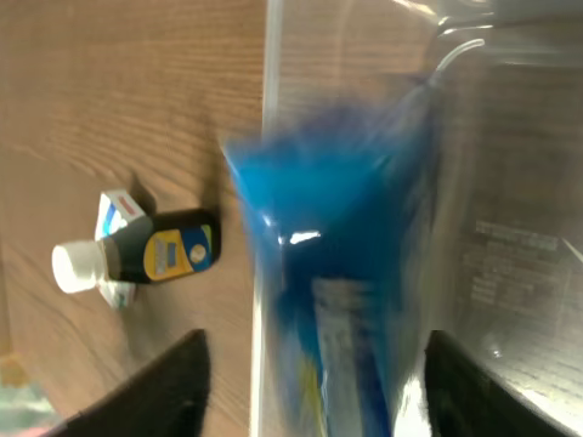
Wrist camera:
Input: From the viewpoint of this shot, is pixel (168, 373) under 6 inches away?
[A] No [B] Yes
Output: B
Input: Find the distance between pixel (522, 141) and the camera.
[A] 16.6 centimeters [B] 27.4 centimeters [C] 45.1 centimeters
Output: A
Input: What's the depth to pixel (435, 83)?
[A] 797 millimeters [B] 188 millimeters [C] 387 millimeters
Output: B
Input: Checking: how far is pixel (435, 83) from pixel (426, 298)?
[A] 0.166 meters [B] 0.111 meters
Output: B
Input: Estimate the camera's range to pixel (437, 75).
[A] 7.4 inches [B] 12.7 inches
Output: A
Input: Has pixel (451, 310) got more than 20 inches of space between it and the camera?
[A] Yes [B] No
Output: B
